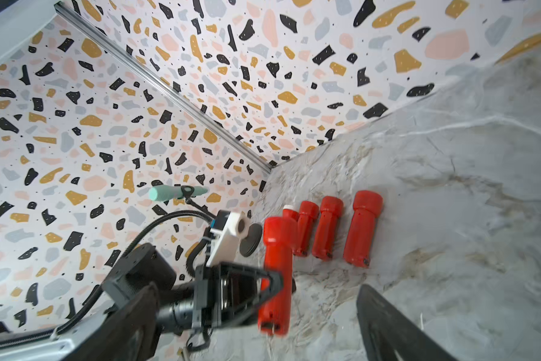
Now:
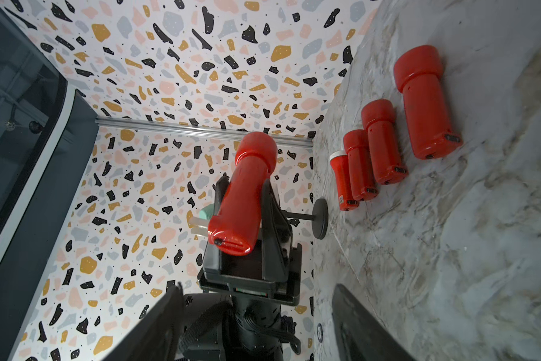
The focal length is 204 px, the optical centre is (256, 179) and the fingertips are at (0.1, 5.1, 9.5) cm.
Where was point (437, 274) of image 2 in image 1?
[320, 334]
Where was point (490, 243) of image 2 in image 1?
[356, 332]
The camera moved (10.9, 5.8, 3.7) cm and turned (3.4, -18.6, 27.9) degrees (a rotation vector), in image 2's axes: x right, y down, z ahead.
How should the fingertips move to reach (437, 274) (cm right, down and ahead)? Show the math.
In image 1: (320, 334)
Lens distortion: small, but non-square pixels can throw off triangulation
Depth by eye ≈ 22.1 cm
Right of the camera ≈ 19.6 cm
Down from the camera ≈ 9.6 cm
From the fingertips = (right, down, depth) - fingertips = (19.6, 9.6, 22.1) - (0.1, 5.1, 9.5) = (19.5, 4.5, 12.6) cm
Between the fingers? no
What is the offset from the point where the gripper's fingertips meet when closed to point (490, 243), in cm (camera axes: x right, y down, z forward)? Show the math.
In image 1: (356, 332)
Lens distortion: small, but non-square pixels can throw off triangulation
Depth by eye ≈ 17.5 cm
Right of the camera ≈ 20.1 cm
Down from the camera ≈ 5.1 cm
From the fingertips = (right, down, depth) - fingertips = (20.1, 5.1, 17.5) - (0.1, 5.1, 9.5) = (20.0, 0.0, 8.0) cm
Between the fingers? no
